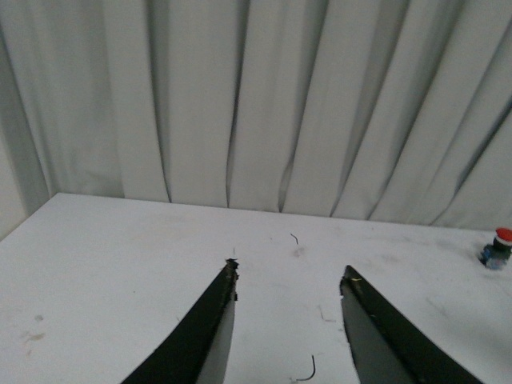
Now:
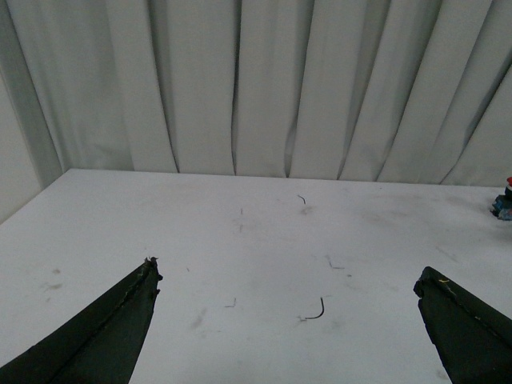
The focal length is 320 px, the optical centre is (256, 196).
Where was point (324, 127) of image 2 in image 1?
[320, 168]
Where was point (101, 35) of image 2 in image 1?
[98, 65]
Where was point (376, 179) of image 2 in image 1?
[368, 218]
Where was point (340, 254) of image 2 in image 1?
[332, 305]
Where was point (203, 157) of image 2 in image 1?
[197, 188]
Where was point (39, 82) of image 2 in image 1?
[30, 107]
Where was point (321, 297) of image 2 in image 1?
[312, 355]
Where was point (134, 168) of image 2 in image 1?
[124, 195]
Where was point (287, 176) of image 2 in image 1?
[280, 211]
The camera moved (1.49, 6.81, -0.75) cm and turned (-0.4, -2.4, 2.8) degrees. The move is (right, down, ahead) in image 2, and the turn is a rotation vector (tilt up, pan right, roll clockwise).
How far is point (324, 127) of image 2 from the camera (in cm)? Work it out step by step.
Same point in image 1: (320, 168)
Lens distortion: small
With the camera's turn undone = (320, 168) rotated by (0.4, 2.4, -2.8) degrees = (333, 162)
Disparity in y = 162 - 127 = 35 px
Pixels from centre = 162 - 196 = -34 px
Depth = (focal length × move down - pixels from centre × move ahead) / disparity = (320 × 6.81 - (-34) × (-0.75)) / 35 = (2179.2 - 25.5) / 35 = 2153.7 / 35 = 61.5 cm
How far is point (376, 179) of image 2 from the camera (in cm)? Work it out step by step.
Same point in image 1: (368, 218)
Lens distortion: small
With the camera's turn undone = (368, 218) rotated by (0.4, 2.4, -2.8) degrees = (384, 210)
Disparity in y = 210 - 179 = 31 px
Pixels from centre = 210 - 196 = 14 px
Depth = (focal length × move down - pixels from centre × move ahead) / disparity = (320 × 6.81 - 14 × (-0.75)) / 31 = (2179.2 - (-10.5)) / 31 = 2189.7 / 31 = 70.6 cm
